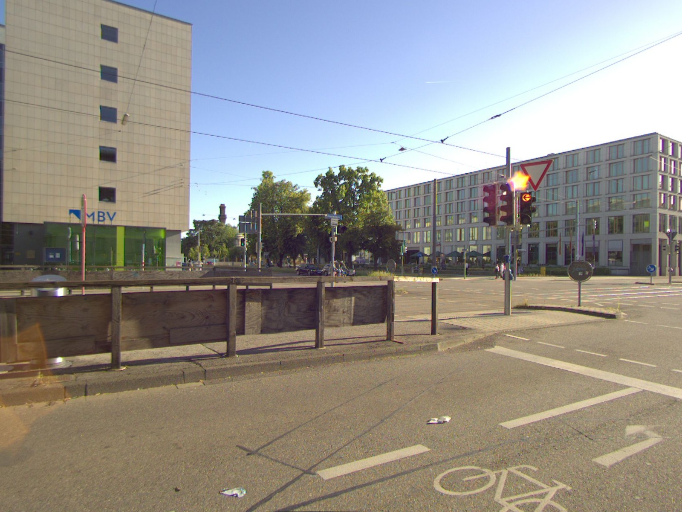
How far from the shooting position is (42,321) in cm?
454

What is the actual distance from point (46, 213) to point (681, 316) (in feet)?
128

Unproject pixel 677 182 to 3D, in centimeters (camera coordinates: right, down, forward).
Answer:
(6048, -1260, 7931)

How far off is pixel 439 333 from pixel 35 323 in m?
6.31

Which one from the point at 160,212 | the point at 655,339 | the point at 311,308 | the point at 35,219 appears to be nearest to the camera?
the point at 311,308

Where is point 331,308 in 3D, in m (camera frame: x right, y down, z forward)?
(-0.16, 0.79, 6.65)

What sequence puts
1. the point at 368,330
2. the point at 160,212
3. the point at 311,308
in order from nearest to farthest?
the point at 311,308
the point at 368,330
the point at 160,212

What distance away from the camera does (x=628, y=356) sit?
276 inches

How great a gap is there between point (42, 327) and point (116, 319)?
29.5 inches

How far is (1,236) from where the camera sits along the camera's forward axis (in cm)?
4134

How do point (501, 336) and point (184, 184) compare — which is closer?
point (501, 336)

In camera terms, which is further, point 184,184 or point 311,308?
point 184,184

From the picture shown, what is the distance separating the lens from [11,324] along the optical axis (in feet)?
14.3

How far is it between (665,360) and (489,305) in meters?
6.96

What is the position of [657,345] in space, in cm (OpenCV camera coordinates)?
(570, 156, 791)

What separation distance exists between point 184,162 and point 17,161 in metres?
12.8

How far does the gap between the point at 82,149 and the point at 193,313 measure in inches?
1400

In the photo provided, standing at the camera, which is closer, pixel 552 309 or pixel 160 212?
pixel 552 309

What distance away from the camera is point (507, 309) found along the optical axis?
40.4 ft

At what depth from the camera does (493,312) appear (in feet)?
37.2

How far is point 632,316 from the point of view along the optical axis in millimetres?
11621

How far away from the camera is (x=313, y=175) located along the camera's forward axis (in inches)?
2621

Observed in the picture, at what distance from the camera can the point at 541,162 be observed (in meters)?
11.1
